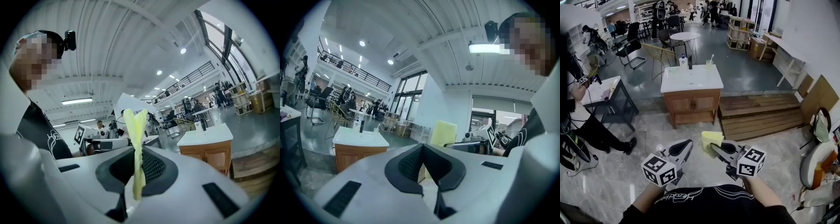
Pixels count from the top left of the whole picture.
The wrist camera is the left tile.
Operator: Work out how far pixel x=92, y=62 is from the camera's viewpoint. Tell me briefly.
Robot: That's 120 cm.
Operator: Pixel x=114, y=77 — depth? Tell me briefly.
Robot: Maybe 202 cm.
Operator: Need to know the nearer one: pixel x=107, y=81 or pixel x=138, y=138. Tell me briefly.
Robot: The closer one is pixel x=138, y=138.
